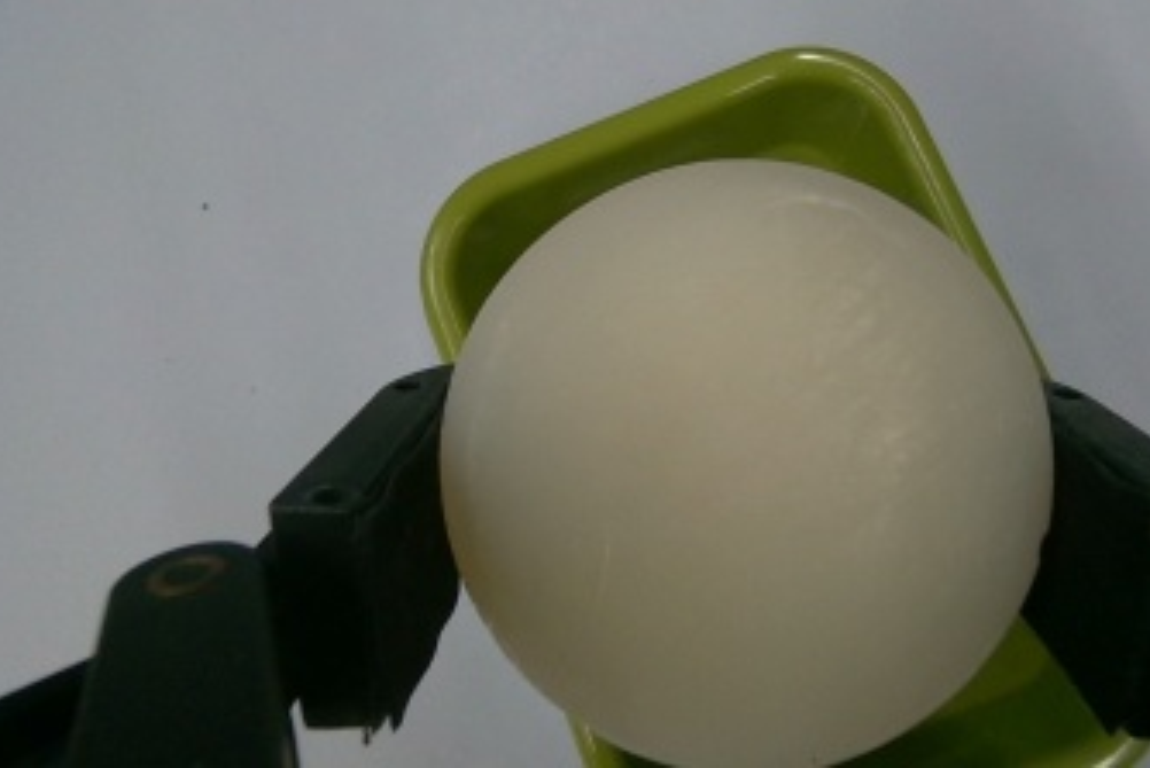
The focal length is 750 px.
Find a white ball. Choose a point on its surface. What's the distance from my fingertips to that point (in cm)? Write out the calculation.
Where the fingertips would meet: at (708, 397), depth ≈ 11.2 cm
White ball: at (748, 435), depth ≈ 7.1 cm
Forward = object depth - fingertip depth = 7.1 - 11.2 = -4.1 cm
Right of the fingertips ≈ 0.1 cm
Down from the fingertips ≈ 0.1 cm
Total distance = √(forward² + right² + down²) = √((-4.1)² + 0.1² + 0.1²) = 4.1 cm
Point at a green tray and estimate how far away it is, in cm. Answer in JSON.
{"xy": [803, 105], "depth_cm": 13.6}
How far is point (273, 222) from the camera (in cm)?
17.6
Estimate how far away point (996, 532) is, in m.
0.076
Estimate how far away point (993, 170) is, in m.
0.163
